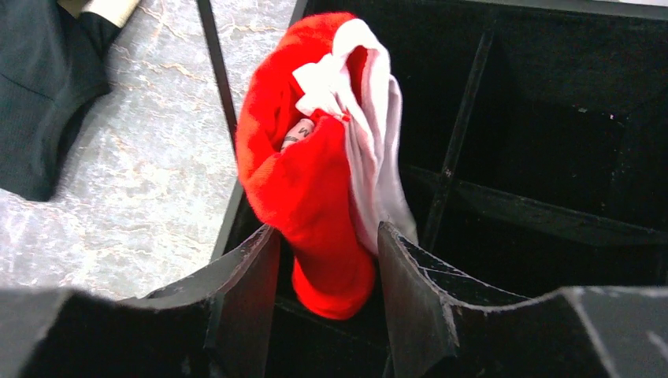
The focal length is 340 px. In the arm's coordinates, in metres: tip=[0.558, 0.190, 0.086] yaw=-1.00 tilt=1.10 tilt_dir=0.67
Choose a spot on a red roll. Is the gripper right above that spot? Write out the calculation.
Red roll: at (315, 173)
Where the gripper would land: (328, 228)
Offset right in the image ~ 0.005 m (measured in the arm's xy plane; from this camera angle, the point appears left of the landing spot)
Offset up in the image ~ 0.015 m
Image right, in the arm's axes = (cos(yaw), sin(yaw)) = (cos(-1.00), sin(-1.00)) = (0.540, -0.841)
Image up, in the arm's axes = (-sin(yaw), cos(yaw)) = (0.841, 0.540)
Move = offset right * image right + offset up * image up = 0.005 * (0.540, -0.841) + 0.015 * (0.841, 0.540) = (0.015, 0.004) m
Goal = tip + move = (0.558, 0.190) + (0.015, 0.004) = (0.573, 0.194) m
Distance to move = sqrt(0.015**2 + 0.004**2) = 0.016 m
Lined up (within 0.02 m)? 0.016 < 0.02, so yes
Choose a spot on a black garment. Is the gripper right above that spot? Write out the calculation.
Black garment: at (39, 94)
Where the gripper would land: (328, 228)
Offset right in the image ~ -0.235 m
Offset up in the image ~ 0.111 m
Image right, in the arm's axes = (cos(yaw), sin(yaw)) = (cos(-1.00), sin(-1.00)) = (0.540, -0.841)
Image up, in the arm's axes = (-sin(yaw), cos(yaw)) = (0.841, 0.540)
Move = offset right * image right + offset up * image up = -0.235 * (0.540, -0.841) + 0.111 * (0.841, 0.540) = (-0.034, 0.258) m
Goal = tip + move = (0.558, 0.190) + (-0.034, 0.258) = (0.524, 0.448) m
Distance to move = sqrt((-0.034)**2 + 0.258**2) = 0.260 m
Lined up (within 0.02 m)? 0.260 >= 0.02, so no
